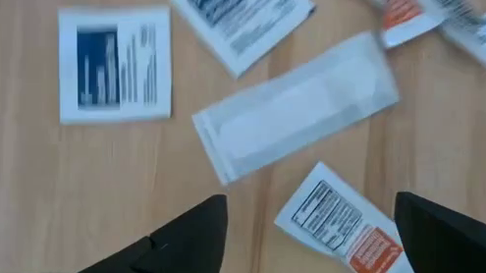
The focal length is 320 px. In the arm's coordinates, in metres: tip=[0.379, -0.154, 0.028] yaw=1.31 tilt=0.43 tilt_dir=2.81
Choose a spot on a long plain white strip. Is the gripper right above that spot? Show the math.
Long plain white strip: pixel (297, 108)
Spot straight below the gripper: (300, 197)
Gap right in the image ≈ -0.001 m
Gap up in the image ≈ 0.039 m
Image right, in the arm's axes = (cos(yaw), sin(yaw)) = (cos(1.31), sin(1.31)) = (0.258, 0.966)
Image up, in the arm's axes = (-sin(yaw), cos(yaw)) = (-0.966, 0.258)
Move = gap right × image right + gap up × image up = -0.001 × (0.258, 0.966) + 0.039 × (-0.966, 0.258) = (-0.038, 0.009) m
Target = tip + move = (0.379, -0.154) + (-0.038, 0.009) = (0.341, -0.145) m
Distance to move = √((-0.038)² + 0.009²) = 0.039 m
Lined up (within 0.02 m)? 0.039 ≥ 0.02, so no
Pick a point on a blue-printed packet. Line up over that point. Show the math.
Blue-printed packet: pixel (115, 64)
Spot straight below the gripper: (300, 197)
Gap right in the image ≈ -0.084 m
Gap up in the image ≈ 0.062 m
Image right, in the arm's axes = (cos(yaw), sin(yaw)) = (cos(1.31), sin(1.31)) = (0.258, 0.966)
Image up, in the arm's axes = (-sin(yaw), cos(yaw)) = (-0.966, 0.258)
Move = gap right × image right + gap up × image up = -0.084 × (0.258, 0.966) + 0.062 × (-0.966, 0.258) = (-0.082, -0.065) m
Target = tip + move = (0.379, -0.154) + (-0.082, -0.065) = (0.297, -0.219) m
Distance to move = √((-0.082)² + (-0.065)²) = 0.105 m
Lined up before moving (within 0.02 m)? 0.105 ≥ 0.02, so no
